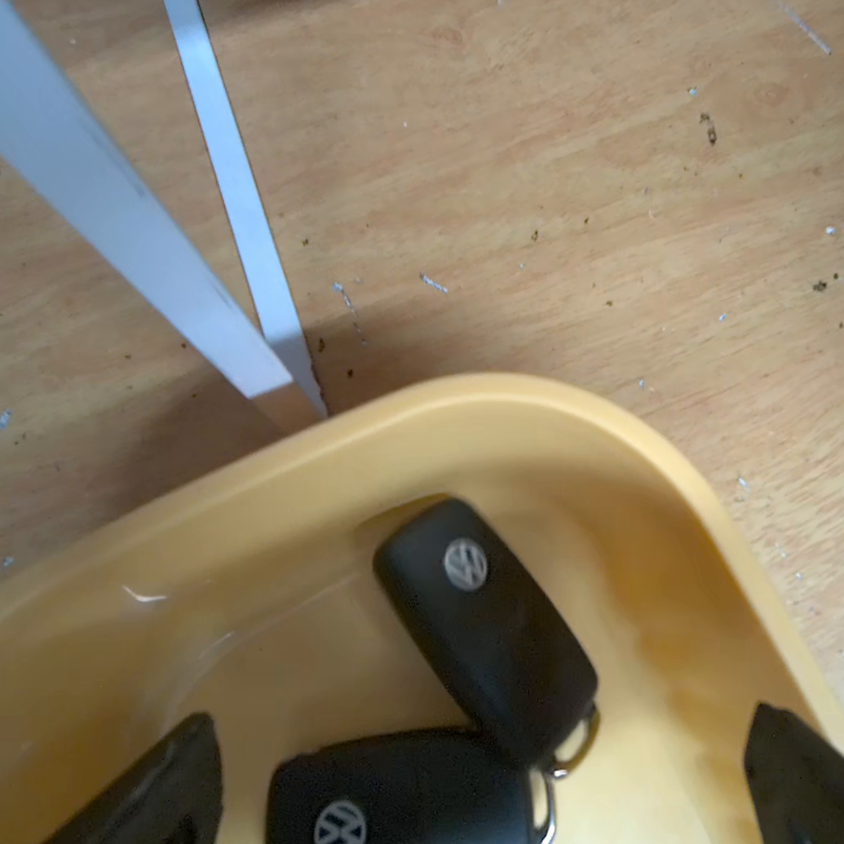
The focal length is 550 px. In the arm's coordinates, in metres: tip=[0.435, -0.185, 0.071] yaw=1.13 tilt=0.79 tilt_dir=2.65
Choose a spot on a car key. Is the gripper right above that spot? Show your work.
Car key: at (396, 821)
Going straight down, the gripper lands at: (471, 708)
Gap right in the picture ≈ -0.017 m
Gap up in the picture ≈ -0.023 m
Picture right, in the arm's axes = (cos(yaw), sin(yaw)) = (cos(1.13), sin(1.13)) = (0.427, 0.904)
Picture up, in the arm's axes = (-sin(yaw), cos(yaw)) = (-0.904, 0.427)
Move = gap right * picture right + gap up * picture up = -0.017 * (0.427, 0.904) + (-0.023) * (-0.904, 0.427) = (0.014, -0.025) m
New position = tip + move = (0.435, -0.185) + (0.014, -0.025) = (0.449, -0.210) m
Distance to move = sqrt(0.014^2 + (-0.025)^2) = 0.029 m
Lined up (within 0.02 m)? 0.029 >= 0.02, so no
